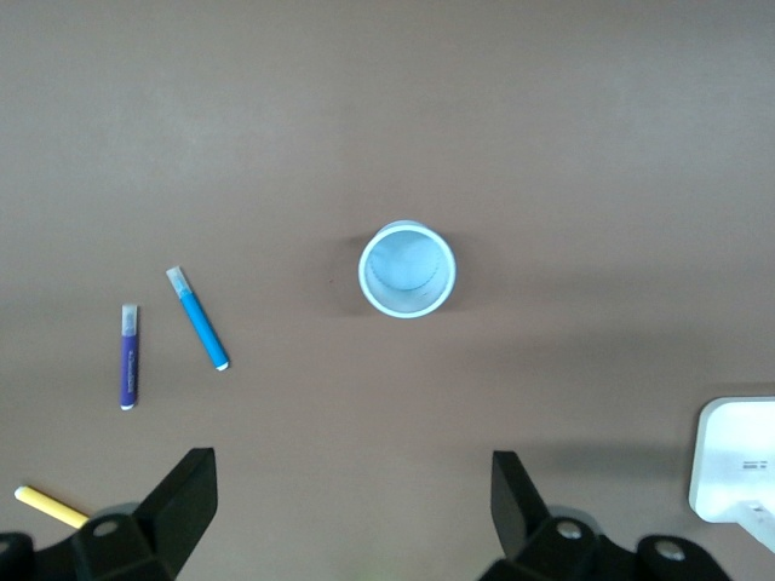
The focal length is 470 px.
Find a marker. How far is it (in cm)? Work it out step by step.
Location: (189, 301)
Endpoints: (172, 268), (224, 369)
Size in pixels = sqrt((224 - 172)^2 + (369 - 268)^2) = 114 px
Actual size: about 13.3 cm
Distance = focal length * actual size / size in pixels = 470 * 13.3 / 114 = 54.8 cm
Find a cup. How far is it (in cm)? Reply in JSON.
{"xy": [407, 269], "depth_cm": 53.5}
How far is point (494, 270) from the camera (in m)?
0.539
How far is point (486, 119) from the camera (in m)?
0.503
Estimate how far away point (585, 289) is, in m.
0.543
